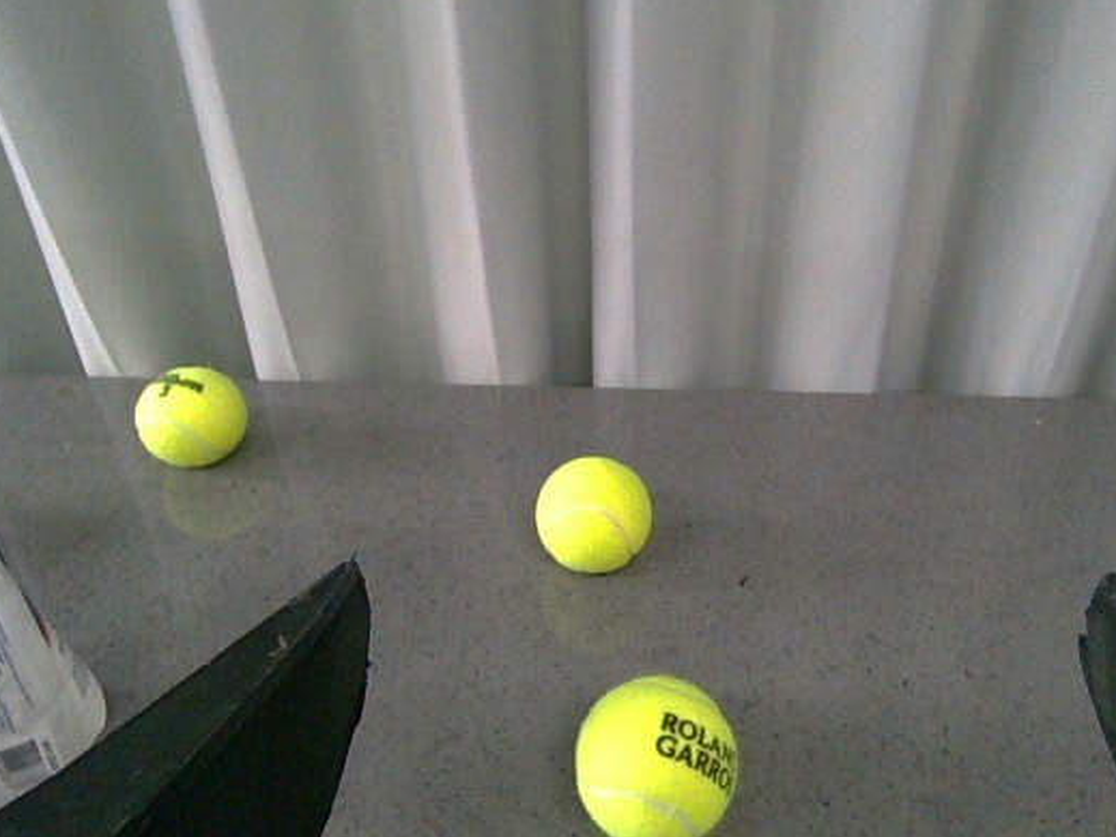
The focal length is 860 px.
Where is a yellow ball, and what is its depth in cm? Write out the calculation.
Pixel: (656, 767)
Opposite edges: (584, 799), (728, 727)
Apparent size = √((728 − 584)² + (799 − 727)²) = 161 px
Real size ≈ 6.4 cm
Depth = focal length × real size ÷ apparent size = 860 × 6.4 ÷ 161 = 34.2 cm
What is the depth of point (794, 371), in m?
0.719
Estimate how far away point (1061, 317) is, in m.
0.676
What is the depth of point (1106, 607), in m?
0.095
